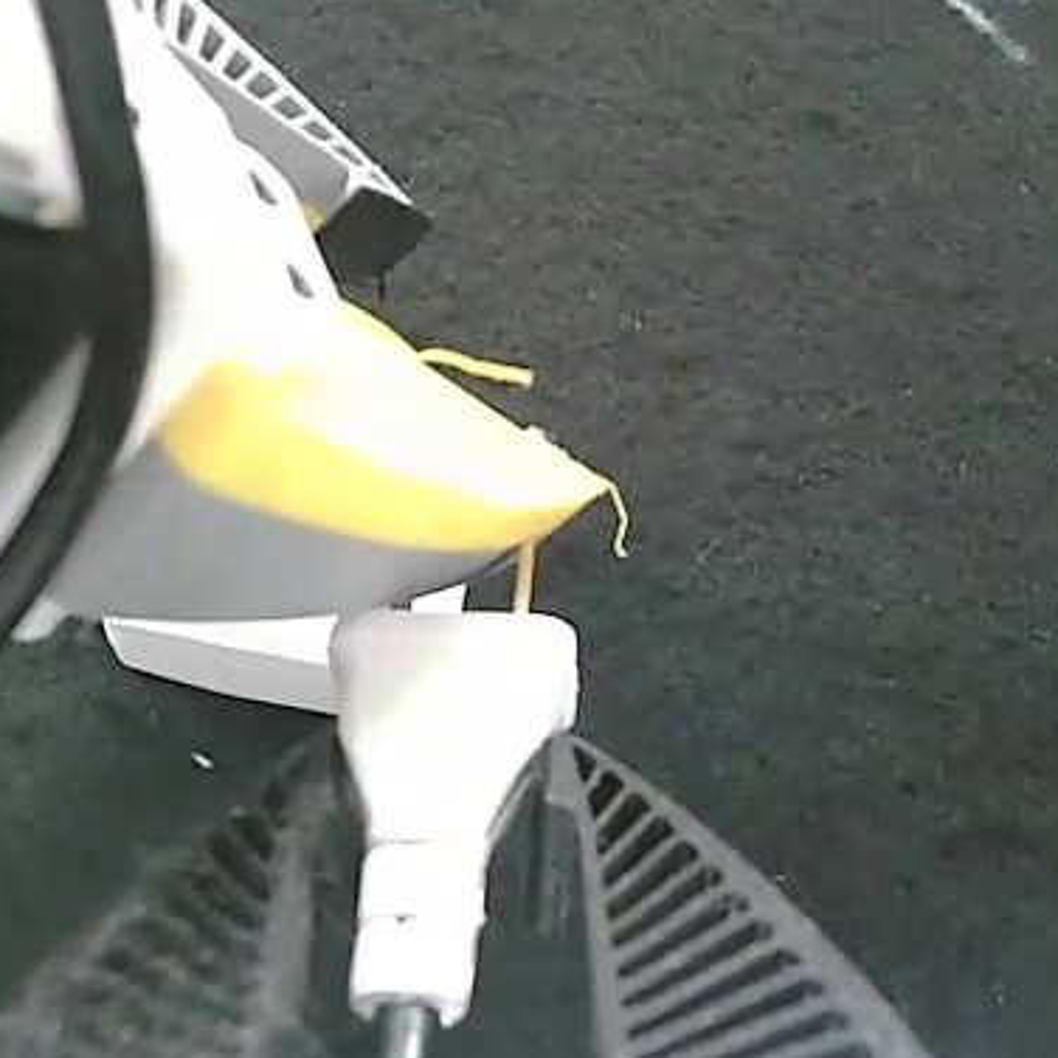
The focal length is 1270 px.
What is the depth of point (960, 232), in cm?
25.3
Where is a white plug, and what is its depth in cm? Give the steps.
Pixel: (454, 702)
Edge pixels: (454, 617), (454, 1022)
Span in pixels = 1022 - 617 = 405 px
Physical span ~ 3.8 cm
Depth = focal length * physical span / span in pixels = 1270 * 3.8 / 405 = 11.9 cm
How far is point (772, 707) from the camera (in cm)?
20.2
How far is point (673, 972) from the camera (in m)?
0.095
